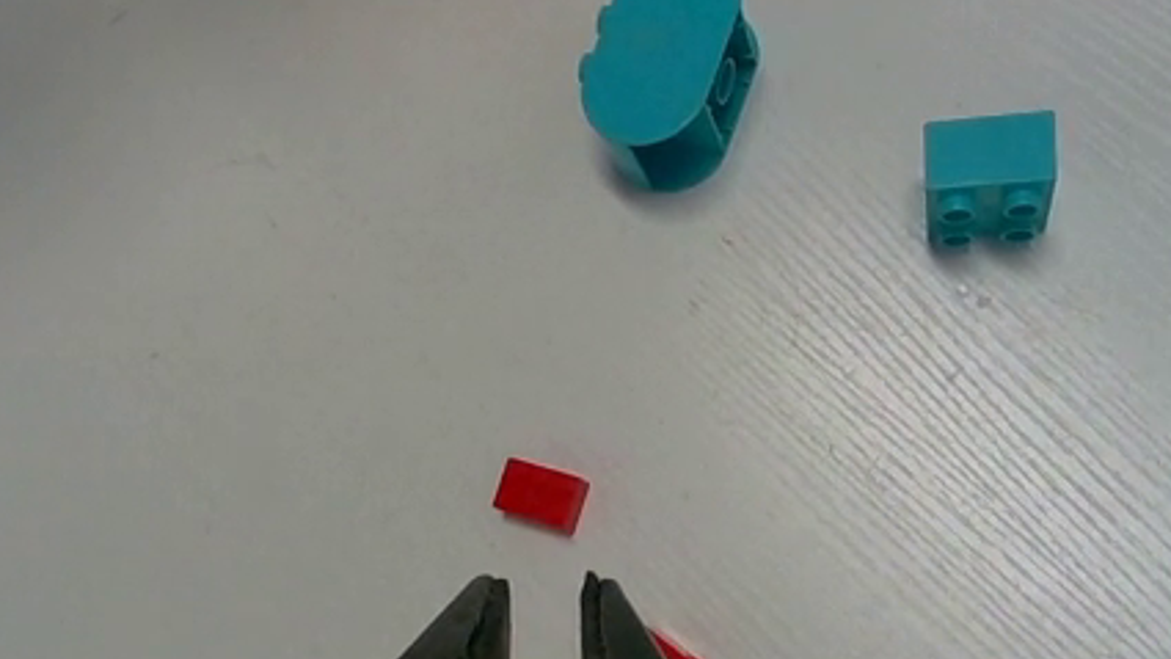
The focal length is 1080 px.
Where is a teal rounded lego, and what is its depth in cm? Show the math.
Location: (665, 75)
Edge pixels: (600, 38), (749, 96)
Span in pixels = √((749 - 600)² + (96 - 38)²) = 160 px
Real span ≈ 4.9 cm
Distance from the camera = focal length × real span / span in pixels = 1080 × 4.9 / 160 = 33.1 cm
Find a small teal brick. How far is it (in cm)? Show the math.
Location: (990, 166)
Edge pixels: (926, 186), (1055, 175)
Span in pixels = √((1055 - 926)² + (186 - 175)²) = 129 px
Real span ≈ 3.1 cm
Distance from the camera = focal length × real span / span in pixels = 1080 × 3.1 / 129 = 26.0 cm
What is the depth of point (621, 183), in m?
0.336
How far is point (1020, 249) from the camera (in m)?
0.295
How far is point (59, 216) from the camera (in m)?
0.406
